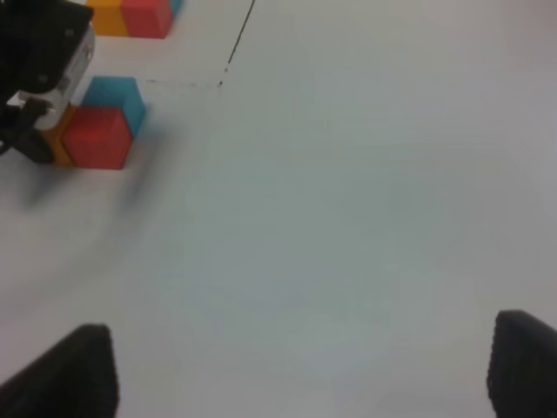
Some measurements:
- Does reaching the unframed cubes at column 98, row 137 mean moving the hand left or right?
= left
- From the fingertips, how far forward (along the gripper axis) is the unframed cubes at column 98, row 137? Measure in cm. Leave out the unit.
= 33.8
